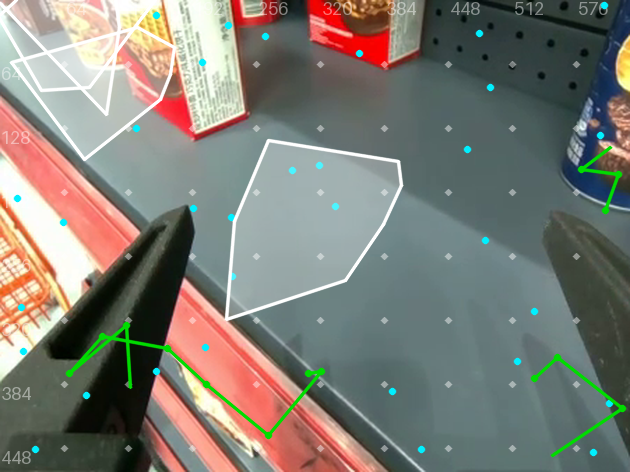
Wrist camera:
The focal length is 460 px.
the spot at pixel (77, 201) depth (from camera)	0.317m
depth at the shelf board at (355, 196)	0.271m
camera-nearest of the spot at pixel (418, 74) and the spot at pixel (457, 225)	the spot at pixel (457, 225)
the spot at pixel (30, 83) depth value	0.400m
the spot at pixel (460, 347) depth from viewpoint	0.199m
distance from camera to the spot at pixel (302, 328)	0.212m
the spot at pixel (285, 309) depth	0.219m
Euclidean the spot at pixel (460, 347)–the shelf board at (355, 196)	0.110m
